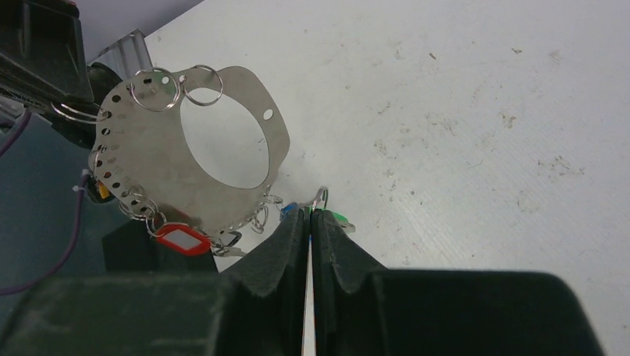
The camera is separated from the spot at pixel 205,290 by 3.4 cm.
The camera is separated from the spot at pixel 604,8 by 37.6 cm.
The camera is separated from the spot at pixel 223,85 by 20.4 cm.
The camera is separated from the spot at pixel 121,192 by 19.6 cm.
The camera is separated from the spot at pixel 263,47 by 51.6 cm.
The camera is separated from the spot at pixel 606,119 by 32.3 cm.
